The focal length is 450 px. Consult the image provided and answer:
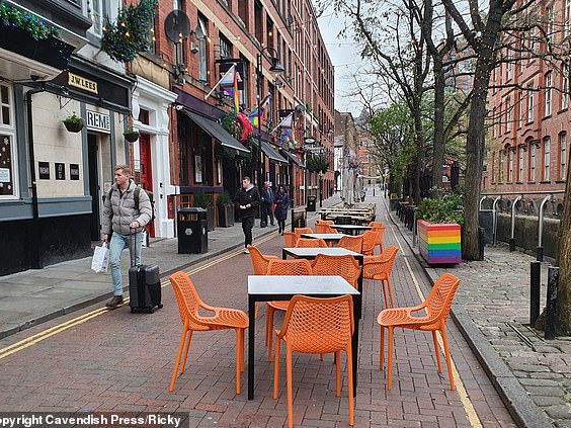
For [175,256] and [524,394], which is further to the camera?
[175,256]

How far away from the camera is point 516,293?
7431mm

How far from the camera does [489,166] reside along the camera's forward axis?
1611 inches

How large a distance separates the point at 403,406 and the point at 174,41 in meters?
14.3

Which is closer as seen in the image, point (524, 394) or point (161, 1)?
point (524, 394)

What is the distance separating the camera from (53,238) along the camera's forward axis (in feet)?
32.4

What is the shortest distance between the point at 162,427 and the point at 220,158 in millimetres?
17579

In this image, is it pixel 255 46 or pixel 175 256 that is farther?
pixel 255 46

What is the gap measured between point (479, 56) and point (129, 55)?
8.49 meters

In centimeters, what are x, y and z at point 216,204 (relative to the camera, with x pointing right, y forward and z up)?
(-298, 1953, 39)

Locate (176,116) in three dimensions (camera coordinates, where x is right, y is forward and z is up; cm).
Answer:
(-386, 1613, 345)

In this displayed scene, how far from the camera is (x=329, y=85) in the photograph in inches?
2690

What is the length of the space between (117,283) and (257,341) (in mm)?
2604

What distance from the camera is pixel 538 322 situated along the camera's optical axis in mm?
5384

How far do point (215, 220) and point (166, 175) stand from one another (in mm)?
4579

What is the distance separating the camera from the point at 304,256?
21.1 ft

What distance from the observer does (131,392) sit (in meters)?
3.97

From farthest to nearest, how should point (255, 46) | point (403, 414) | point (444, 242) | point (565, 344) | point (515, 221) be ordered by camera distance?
1. point (255, 46)
2. point (515, 221)
3. point (444, 242)
4. point (565, 344)
5. point (403, 414)

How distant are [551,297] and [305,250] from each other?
325 cm

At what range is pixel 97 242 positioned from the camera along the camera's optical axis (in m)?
12.6

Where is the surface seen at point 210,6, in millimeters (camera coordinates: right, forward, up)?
(-3104, 18700, 8543)

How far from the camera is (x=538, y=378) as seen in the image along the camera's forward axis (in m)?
4.02

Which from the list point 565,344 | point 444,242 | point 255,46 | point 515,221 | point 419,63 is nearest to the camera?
point 565,344
